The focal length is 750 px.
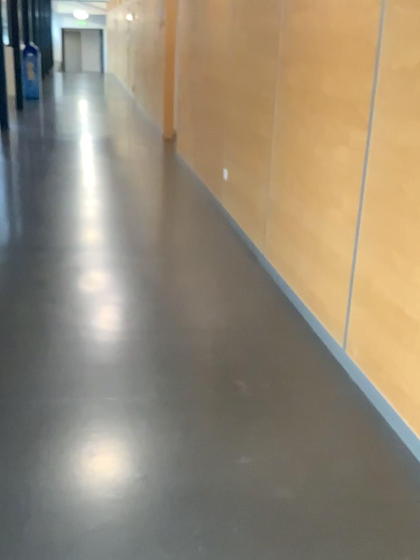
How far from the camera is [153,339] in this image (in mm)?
3736

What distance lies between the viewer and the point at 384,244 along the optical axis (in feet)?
9.86

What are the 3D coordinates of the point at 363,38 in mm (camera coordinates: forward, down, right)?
(3210, -1010, 641)

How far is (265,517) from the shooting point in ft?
7.74

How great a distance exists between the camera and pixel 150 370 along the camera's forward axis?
339 cm

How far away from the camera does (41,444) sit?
2.73m

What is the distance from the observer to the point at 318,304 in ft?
13.0

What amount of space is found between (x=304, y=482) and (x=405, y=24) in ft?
5.53

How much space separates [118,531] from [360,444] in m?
1.04

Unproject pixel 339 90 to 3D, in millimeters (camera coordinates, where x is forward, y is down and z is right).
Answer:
(3525, -872, 594)

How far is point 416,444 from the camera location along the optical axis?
2.73 metres

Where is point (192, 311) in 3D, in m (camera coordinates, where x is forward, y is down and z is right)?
(4.16, 0.17, -0.10)

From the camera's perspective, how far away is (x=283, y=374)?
3424 mm

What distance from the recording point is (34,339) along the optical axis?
3650 mm
